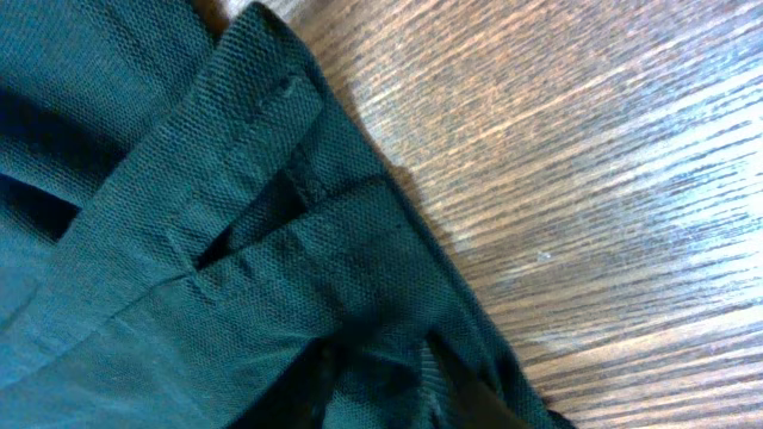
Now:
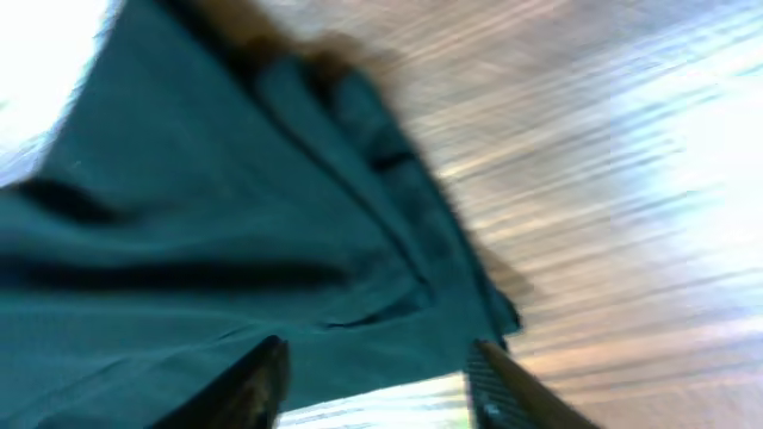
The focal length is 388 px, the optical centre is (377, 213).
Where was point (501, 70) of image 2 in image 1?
[560, 259]
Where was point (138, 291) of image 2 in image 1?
out of view
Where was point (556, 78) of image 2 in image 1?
[648, 269]
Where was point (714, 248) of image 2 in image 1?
out of view
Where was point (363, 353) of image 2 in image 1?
out of view
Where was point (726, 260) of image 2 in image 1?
out of view
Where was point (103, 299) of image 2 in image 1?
out of view
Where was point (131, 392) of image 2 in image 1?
out of view
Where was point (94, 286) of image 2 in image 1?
out of view
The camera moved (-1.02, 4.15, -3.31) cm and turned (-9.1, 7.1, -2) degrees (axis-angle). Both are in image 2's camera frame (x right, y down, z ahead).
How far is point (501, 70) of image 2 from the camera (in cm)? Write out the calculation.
Same point in image 1: (560, 259)
Lens distortion: small
Corrected for the turn = (560, 259) rotated by (9.1, -7.1, 2) degrees = (503, 202)
Shift in y = 202 − 70 = 132 px
Pixels from centre = 202 − 213 = -11 px
Depth = (focal length × move down − pixels from centre × move ahead) ÷ shift = (388 × 4.15 − (-11) × (-3.31)) ÷ 132 = (1610.2 − 36.41) ÷ 132 = 1573.79 ÷ 132 = 11.9 cm
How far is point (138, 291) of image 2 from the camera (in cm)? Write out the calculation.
Same point in image 1: out of view, so can't triangulate
Estimated depth ≈ 18.0 cm
